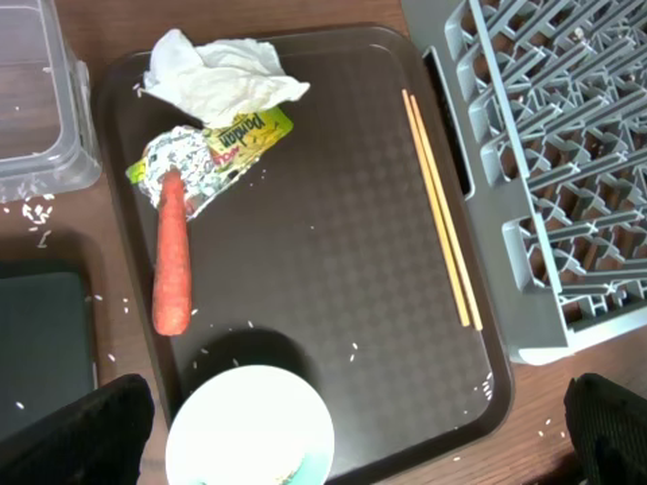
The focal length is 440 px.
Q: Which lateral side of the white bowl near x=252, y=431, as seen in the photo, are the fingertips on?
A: Right.
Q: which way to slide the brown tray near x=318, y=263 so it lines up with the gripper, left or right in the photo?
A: Right.
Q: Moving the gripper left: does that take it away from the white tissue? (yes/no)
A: No.
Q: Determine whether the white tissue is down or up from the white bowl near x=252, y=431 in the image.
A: Up.
